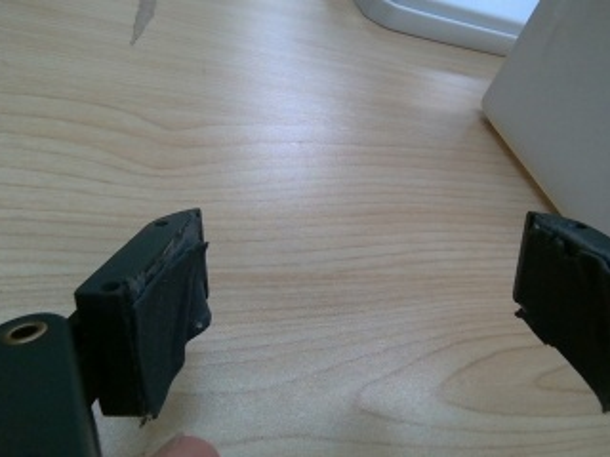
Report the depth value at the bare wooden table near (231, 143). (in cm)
Roughly 17.8 centimetres
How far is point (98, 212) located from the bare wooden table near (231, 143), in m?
Roughly 0.063 metres
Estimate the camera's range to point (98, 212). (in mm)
Roughly 137 millimetres
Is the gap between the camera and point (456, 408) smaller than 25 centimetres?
Yes
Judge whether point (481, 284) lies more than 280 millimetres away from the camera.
No
